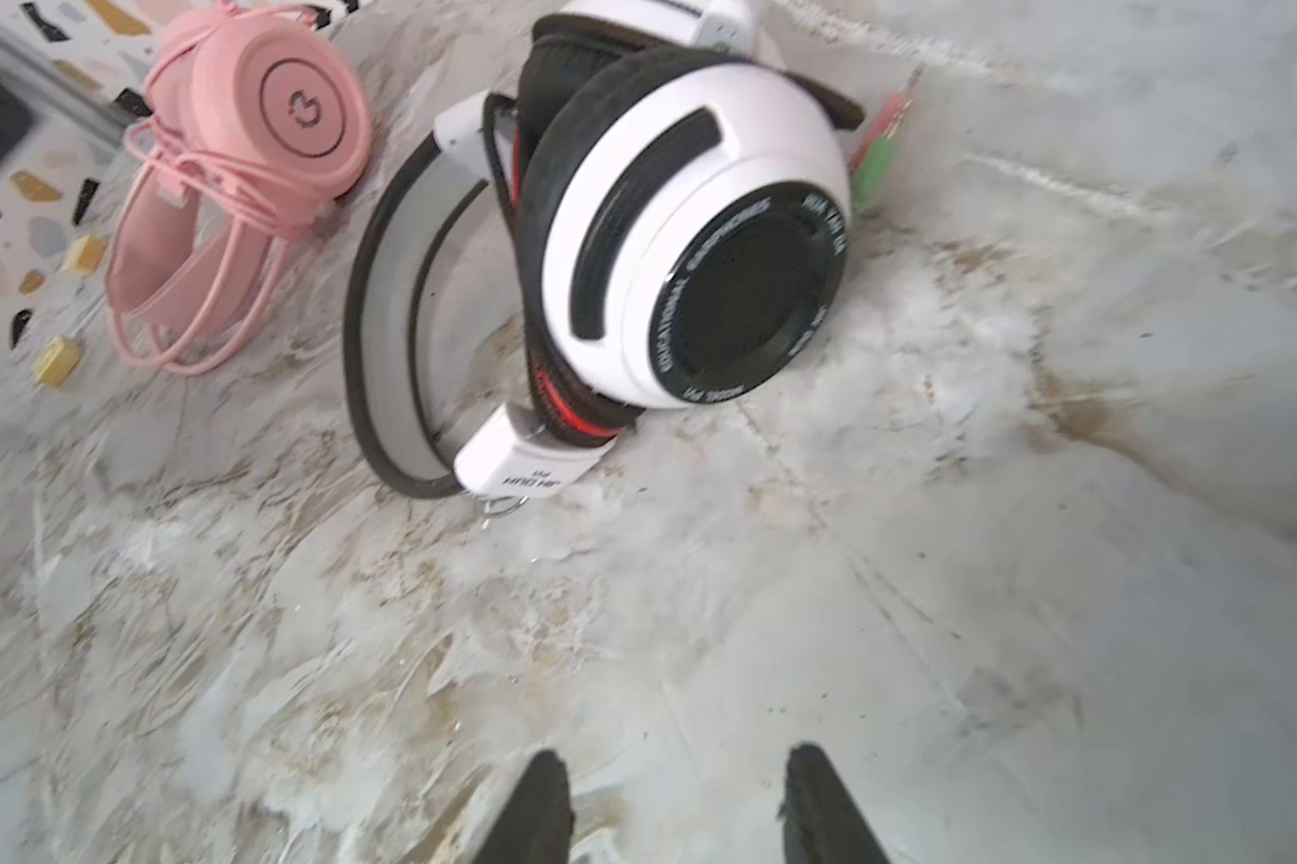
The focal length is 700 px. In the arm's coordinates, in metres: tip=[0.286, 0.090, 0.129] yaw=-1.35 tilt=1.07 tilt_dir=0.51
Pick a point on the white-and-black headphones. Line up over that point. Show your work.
White-and-black headphones: pixel (697, 220)
Spot straight below the gripper: (872, 802)
Offset right in the image ≈ -0.002 m
Offset up in the image ≈ 0.110 m
Image right, in the arm's axes = (cos(yaw), sin(yaw)) = (cos(-1.35), sin(-1.35)) = (0.219, -0.976)
Image up, in the arm's axes = (-sin(yaw), cos(yaw)) = (0.976, 0.219)
Move = offset right × image right + offset up × image up = -0.002 × (0.219, -0.976) + 0.110 × (0.976, 0.219) = (0.107, 0.026) m
Goal = tip + move = (0.286, 0.090) + (0.107, 0.026) = (0.393, 0.116) m
Distance to move = √(0.107² + 0.026²) = 0.110 m
Lined up before the move (within 0.02 m)? 0.110 ≥ 0.02, so no
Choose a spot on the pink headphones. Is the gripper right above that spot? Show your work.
Pink headphones: pixel (255, 155)
Spot straight below the gripper: (872, 802)
Offset right in the image ≈ -0.280 m
Offset up in the image ≈ 0.296 m
Image right, in the arm's axes = (cos(yaw), sin(yaw)) = (cos(-1.35), sin(-1.35)) = (0.219, -0.976)
Image up, in the arm's axes = (-sin(yaw), cos(yaw)) = (0.976, 0.219)
Move = offset right × image right + offset up × image up = -0.280 × (0.219, -0.976) + 0.296 × (0.976, 0.219) = (0.228, 0.338) m
Goal = tip + move = (0.286, 0.090) + (0.228, 0.338) = (0.514, 0.428) m
Distance to move = √(0.228² + 0.338²) = 0.408 m
Lined up (within 0.02 m)? 0.408 ≥ 0.02, so no
